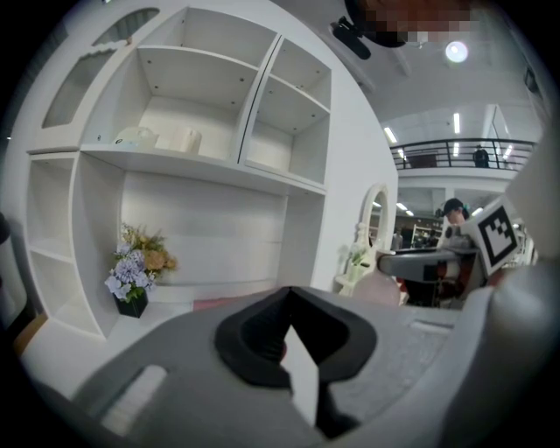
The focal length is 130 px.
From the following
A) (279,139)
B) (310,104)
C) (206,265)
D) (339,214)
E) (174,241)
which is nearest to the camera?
(310,104)

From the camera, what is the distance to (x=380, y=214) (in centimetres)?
132.0

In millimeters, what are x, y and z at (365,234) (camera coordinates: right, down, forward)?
(670, 97, 976)

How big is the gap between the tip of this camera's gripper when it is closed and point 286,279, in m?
0.50

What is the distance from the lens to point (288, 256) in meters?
0.57

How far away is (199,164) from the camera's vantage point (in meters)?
0.24

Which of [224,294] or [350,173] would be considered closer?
[224,294]

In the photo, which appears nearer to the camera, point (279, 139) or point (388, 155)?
point (279, 139)

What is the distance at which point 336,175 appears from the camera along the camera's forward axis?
78.6cm

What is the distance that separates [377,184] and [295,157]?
95.4 cm

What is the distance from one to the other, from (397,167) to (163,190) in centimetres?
478.9

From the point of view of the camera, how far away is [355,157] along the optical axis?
0.89m

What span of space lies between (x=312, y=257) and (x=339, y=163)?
2.237ft

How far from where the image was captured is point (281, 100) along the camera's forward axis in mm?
349

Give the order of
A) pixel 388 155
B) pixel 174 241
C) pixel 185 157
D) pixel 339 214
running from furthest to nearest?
pixel 388 155
pixel 339 214
pixel 174 241
pixel 185 157

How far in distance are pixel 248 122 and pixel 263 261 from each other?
537 millimetres

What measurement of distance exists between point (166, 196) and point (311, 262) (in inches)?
22.17

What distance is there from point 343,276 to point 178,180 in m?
1.15

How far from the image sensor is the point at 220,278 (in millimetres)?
501

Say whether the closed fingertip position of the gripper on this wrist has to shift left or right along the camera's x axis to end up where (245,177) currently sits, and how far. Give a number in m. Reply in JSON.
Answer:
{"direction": "left", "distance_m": 0.106}

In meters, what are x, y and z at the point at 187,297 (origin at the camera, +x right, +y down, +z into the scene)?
(-0.380, 0.299, 0.417)

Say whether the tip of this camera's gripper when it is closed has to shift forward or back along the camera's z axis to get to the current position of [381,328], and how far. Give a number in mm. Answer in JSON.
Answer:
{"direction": "back", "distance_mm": 67}

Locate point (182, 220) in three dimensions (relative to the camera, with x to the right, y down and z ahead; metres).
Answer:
(-0.362, -0.011, 0.409)

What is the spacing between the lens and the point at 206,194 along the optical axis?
442 millimetres

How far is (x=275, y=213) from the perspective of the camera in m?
0.60

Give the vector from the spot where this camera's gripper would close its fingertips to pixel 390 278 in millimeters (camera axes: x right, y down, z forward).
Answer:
(136, 21, 31)

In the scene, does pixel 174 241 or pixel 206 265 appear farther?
pixel 206 265
